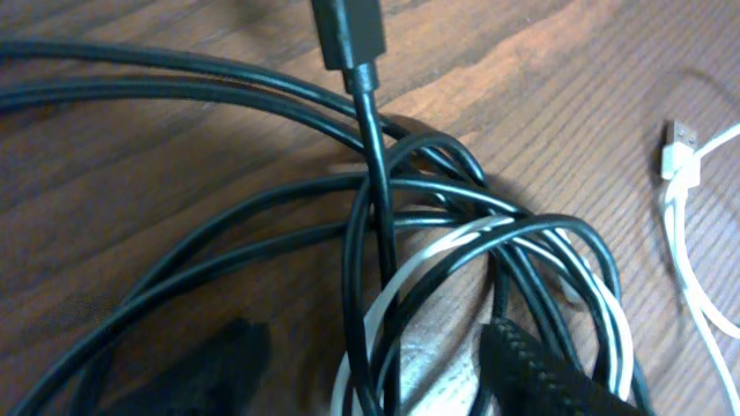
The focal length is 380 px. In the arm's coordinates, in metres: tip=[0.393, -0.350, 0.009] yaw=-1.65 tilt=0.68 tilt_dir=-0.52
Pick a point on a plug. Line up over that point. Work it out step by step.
Plug: at (676, 160)
Where the gripper would land: (368, 341)
Gap right in the picture ≈ 0.141 m
Gap up in the picture ≈ 0.065 m
Picture right, in the arm's axes = (cos(yaw), sin(yaw)) = (cos(-1.65), sin(-1.65)) = (-0.079, -0.997)
Picture up, in the arm's axes = (-sin(yaw), cos(yaw)) = (0.997, -0.079)
Move = gap right × picture right + gap up × picture up = 0.141 × (-0.079, -0.997) + 0.065 × (0.997, -0.079) = (0.054, -0.146) m
Target = tip + move = (0.393, -0.350) + (0.054, -0.146) = (0.447, -0.496) m
Length of the move = √(0.054² + (-0.146)²) = 0.156 m
Lined up to begin with (within 0.02 m)? 0.156 ≥ 0.02, so no
